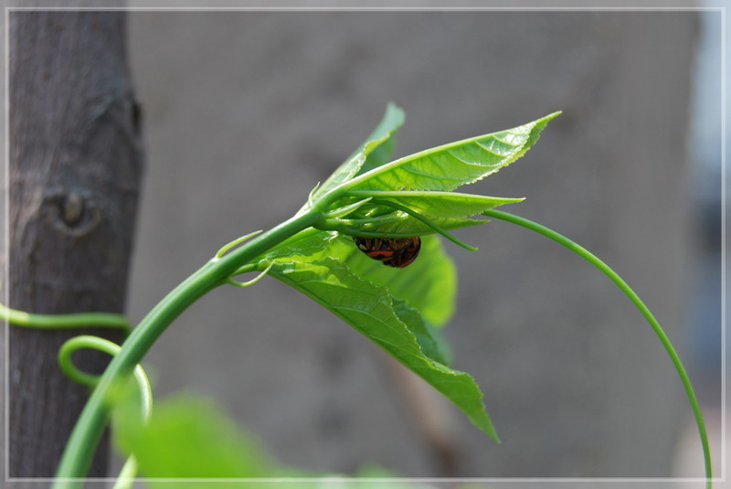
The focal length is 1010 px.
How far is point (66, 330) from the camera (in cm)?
13.8
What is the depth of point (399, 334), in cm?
10.3
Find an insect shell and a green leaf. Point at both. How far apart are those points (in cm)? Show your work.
Insect shell: pixel (391, 249), depth ≈ 11.6 cm
Green leaf: pixel (381, 327), depth ≈ 10.3 cm
Offset in the image plane ≈ 0.8 cm
Depth offset = 11.6 − 10.3 = 1.3 cm
Distance = √(offset in the image plane² + depth offset²) = √(0.8² + 1.3²) = 1.5 cm
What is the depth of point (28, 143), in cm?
14.0
